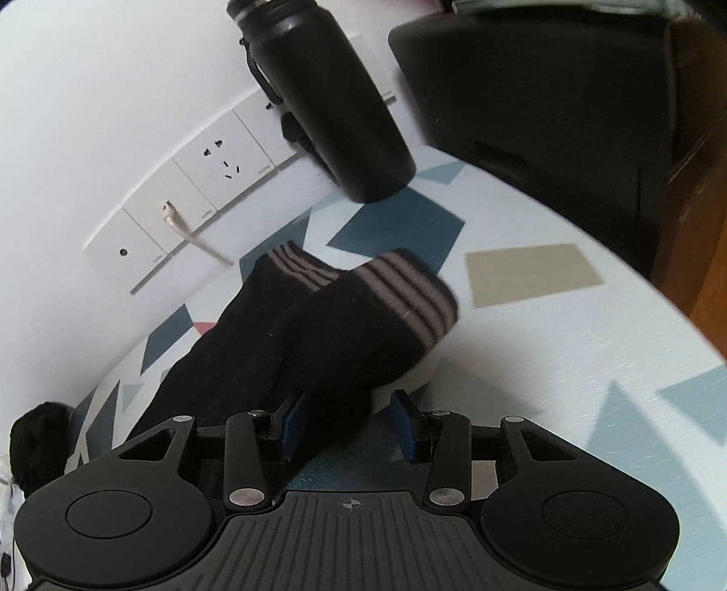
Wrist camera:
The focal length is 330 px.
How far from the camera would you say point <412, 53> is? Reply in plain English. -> Estimated at 25.3 centimeters.
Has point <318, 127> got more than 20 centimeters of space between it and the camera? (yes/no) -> yes
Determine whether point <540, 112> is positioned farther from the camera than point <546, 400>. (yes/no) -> yes
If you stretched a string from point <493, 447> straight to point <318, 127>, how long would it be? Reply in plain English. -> approx 29.2 centimeters
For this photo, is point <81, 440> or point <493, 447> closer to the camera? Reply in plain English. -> Point <493, 447> sits closer.
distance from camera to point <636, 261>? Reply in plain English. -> That's 16.8 centimeters.
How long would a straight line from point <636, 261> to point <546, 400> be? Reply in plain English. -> Approximately 13.0 centimeters.
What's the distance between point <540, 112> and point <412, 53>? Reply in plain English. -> I get 15.4 centimeters.
